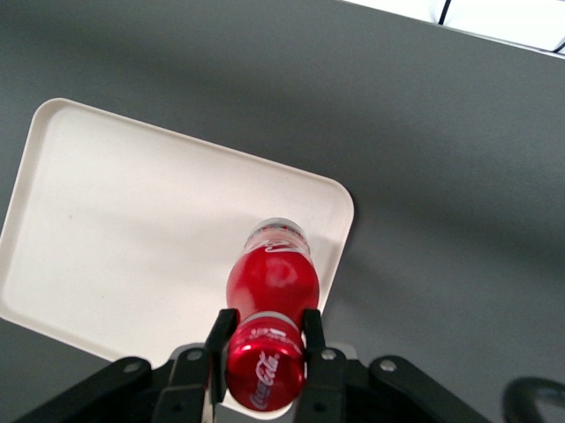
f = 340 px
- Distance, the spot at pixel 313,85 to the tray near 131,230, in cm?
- Around 25.2 centimetres.
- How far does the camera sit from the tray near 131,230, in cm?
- That's 37.4 centimetres.
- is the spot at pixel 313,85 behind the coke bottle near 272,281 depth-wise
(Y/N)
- Y.
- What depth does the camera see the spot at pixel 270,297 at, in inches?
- Around 5.5 inches.
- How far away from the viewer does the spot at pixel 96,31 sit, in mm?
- The camera is 376 millimetres from the spot at pixel 96,31.
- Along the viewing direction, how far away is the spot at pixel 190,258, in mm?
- Roughly 368 millimetres from the viewpoint.
